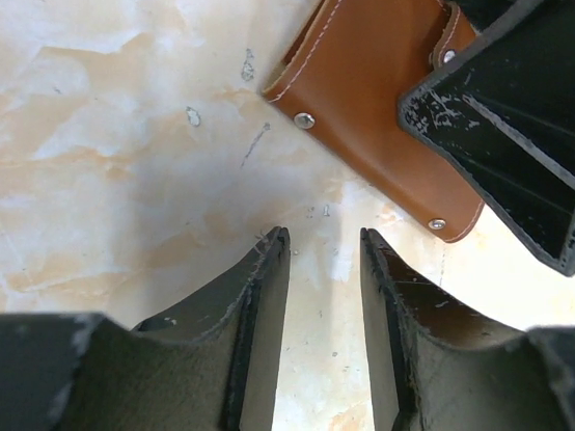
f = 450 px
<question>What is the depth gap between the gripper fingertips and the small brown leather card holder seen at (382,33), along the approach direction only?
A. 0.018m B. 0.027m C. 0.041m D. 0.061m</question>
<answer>D</answer>
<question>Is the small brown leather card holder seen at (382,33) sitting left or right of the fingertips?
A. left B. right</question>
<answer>B</answer>
